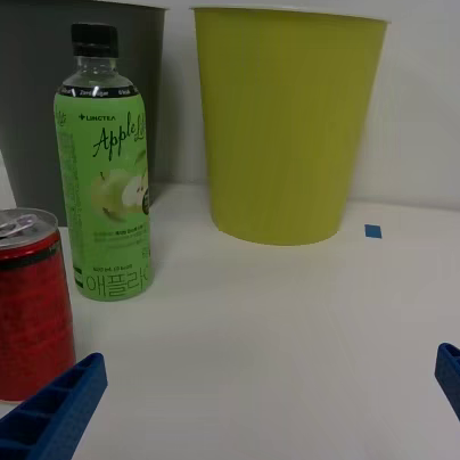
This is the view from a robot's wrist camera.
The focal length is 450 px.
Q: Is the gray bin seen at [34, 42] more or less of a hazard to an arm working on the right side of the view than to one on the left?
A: less
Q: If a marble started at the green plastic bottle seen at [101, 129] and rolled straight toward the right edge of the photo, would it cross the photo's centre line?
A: yes
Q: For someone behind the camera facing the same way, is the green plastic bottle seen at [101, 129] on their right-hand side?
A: no
